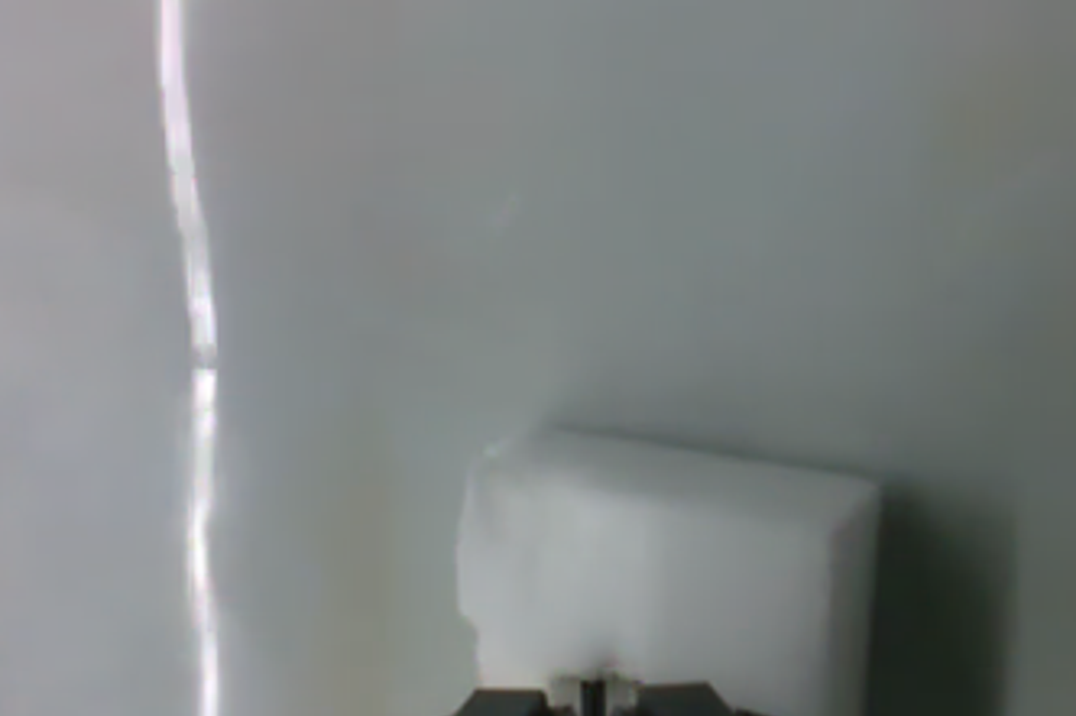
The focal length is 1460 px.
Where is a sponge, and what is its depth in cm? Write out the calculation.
Position in the image: (659, 562)
Edges: (458, 548), (868, 610)
Apparent size = sqrt((868 - 458)**2 + (610 - 548)**2) = 415 px
Physical size ~ 7.3 cm
Depth = focal length * physical size / apparent size = 1460 * 7.3 / 415 = 25.7 cm
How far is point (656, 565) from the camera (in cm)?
23.6
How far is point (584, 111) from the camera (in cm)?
26.2
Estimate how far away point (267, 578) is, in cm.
29.8
